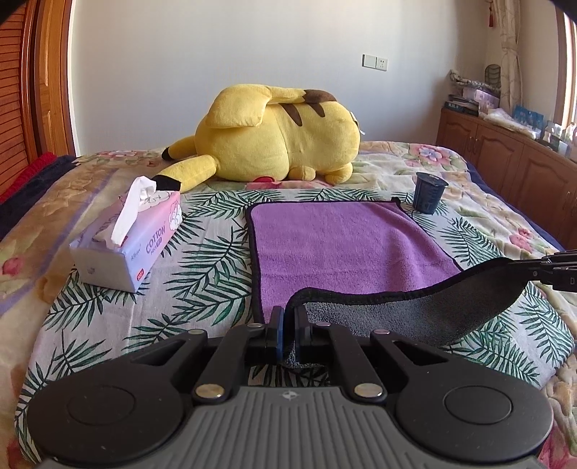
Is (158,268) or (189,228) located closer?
(158,268)

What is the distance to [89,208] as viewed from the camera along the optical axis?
39.6 cm

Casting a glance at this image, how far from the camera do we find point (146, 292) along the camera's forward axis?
24.9 centimetres

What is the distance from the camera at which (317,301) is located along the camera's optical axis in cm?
16.7

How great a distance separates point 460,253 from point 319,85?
1.355m

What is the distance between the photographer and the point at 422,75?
1.318 m

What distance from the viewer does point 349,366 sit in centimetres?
7.0

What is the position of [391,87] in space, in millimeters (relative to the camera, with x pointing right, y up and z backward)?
(622, 1011, -1360)

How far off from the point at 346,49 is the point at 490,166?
1.052 meters

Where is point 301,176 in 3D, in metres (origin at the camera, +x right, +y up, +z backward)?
(0.022, 0.160, -0.576)

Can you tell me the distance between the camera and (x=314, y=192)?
483 millimetres

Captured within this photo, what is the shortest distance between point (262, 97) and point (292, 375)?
20.08 inches

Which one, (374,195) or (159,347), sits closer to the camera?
(159,347)

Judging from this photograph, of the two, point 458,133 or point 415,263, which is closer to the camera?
point 415,263

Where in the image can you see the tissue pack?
(122,248)

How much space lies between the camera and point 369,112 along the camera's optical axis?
1.453 m

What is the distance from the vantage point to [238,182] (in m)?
0.537

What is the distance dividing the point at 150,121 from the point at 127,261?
143.7 cm
